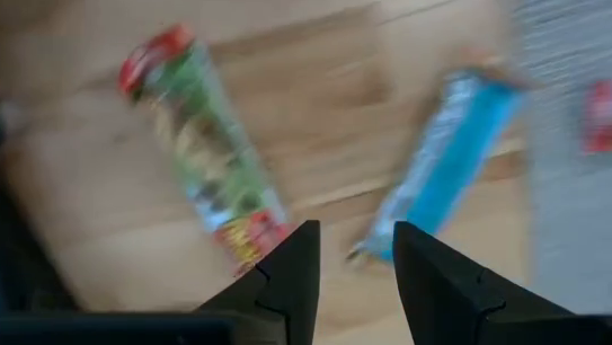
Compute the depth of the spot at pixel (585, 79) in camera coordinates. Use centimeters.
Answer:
18.2 centimeters
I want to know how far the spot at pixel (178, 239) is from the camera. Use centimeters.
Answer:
20.0 centimeters
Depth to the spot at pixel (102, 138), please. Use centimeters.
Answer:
17.7 centimeters
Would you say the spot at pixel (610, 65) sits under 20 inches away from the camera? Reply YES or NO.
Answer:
YES
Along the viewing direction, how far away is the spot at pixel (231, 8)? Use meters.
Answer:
0.159 meters
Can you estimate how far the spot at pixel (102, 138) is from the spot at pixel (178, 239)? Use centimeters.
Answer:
6.4 centimeters
